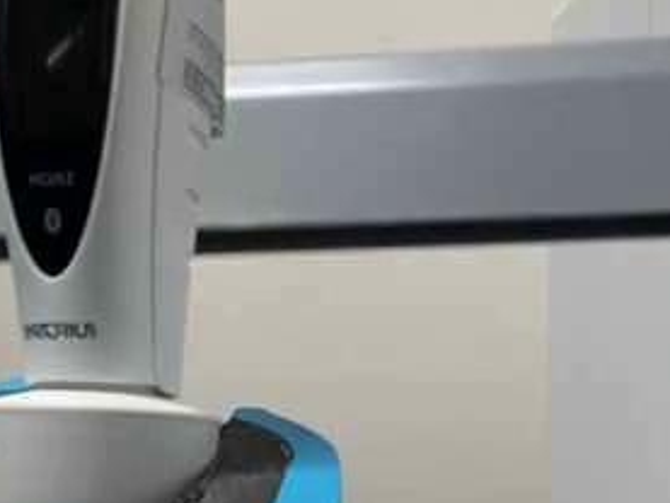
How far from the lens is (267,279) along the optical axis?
94.6cm

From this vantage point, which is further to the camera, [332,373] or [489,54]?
[332,373]

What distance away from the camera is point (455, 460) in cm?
89.0

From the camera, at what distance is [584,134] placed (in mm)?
265

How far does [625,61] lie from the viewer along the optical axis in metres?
0.271

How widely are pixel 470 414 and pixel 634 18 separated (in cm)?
50.8

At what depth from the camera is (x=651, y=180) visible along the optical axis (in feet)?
0.846

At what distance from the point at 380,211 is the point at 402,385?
0.653 m

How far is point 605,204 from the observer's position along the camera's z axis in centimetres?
25.8

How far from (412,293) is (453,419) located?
11.6 cm

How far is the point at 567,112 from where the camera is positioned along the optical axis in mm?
268

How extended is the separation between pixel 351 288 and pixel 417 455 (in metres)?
0.158

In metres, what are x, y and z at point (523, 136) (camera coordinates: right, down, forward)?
(0.048, -0.029, 0.268)

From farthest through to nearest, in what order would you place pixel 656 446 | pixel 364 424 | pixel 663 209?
pixel 364 424 > pixel 656 446 > pixel 663 209

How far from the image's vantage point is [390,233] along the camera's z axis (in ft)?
0.893

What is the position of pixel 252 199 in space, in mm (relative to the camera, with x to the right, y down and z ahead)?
(-21, -13, 278)

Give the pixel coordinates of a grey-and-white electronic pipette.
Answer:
(110, 81)

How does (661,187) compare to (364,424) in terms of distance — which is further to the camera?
(364,424)
